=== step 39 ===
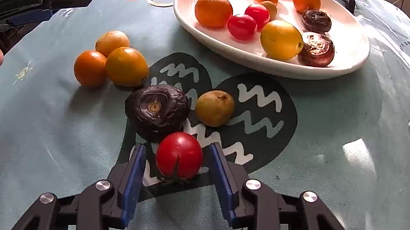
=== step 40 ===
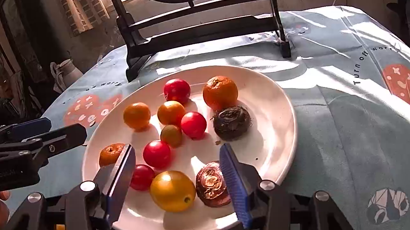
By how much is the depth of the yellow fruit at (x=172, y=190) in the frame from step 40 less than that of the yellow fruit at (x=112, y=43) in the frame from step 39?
1.9 in
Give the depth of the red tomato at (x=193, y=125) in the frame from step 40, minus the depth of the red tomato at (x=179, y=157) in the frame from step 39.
4.3 in
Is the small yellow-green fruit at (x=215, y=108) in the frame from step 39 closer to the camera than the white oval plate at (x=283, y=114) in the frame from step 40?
yep
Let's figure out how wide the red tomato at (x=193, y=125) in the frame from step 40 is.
around 1.2 in
